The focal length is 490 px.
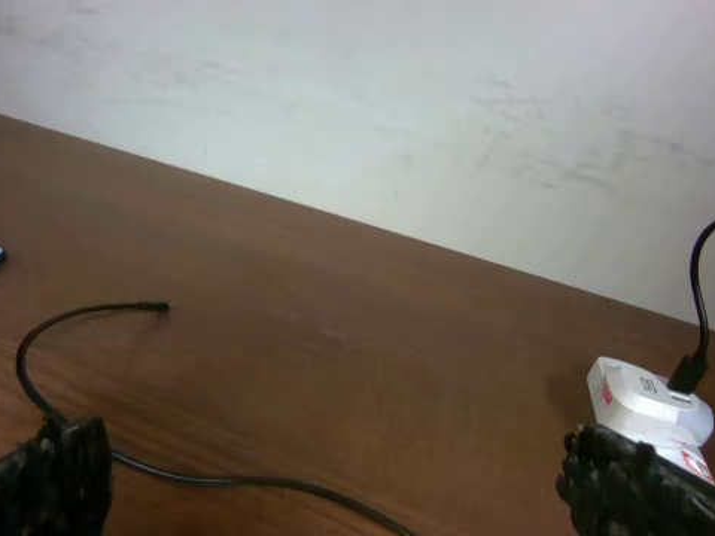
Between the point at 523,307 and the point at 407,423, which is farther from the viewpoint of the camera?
the point at 523,307

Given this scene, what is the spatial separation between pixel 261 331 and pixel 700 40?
51.4 centimetres

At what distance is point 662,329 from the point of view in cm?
56.8

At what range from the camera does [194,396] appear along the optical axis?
323mm

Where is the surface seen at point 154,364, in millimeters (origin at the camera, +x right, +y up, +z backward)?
(-145, -69, -341)

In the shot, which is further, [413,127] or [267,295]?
[413,127]

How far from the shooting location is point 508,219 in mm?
602

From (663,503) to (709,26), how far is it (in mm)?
578

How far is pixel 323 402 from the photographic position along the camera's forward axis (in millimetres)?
347

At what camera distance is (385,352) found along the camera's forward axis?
41.4 cm

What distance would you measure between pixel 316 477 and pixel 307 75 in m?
0.466

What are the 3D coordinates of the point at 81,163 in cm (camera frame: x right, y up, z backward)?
(-36.1, 13.7, -61.9)

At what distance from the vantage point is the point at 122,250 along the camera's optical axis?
0.458 meters

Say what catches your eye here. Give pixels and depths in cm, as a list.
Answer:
- white wall [393,90]: 56.9 cm

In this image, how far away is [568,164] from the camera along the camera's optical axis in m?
0.561

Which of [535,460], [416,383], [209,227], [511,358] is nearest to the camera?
[535,460]

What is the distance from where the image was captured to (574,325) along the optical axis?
20.89 inches

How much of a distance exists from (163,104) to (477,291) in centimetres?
47.5
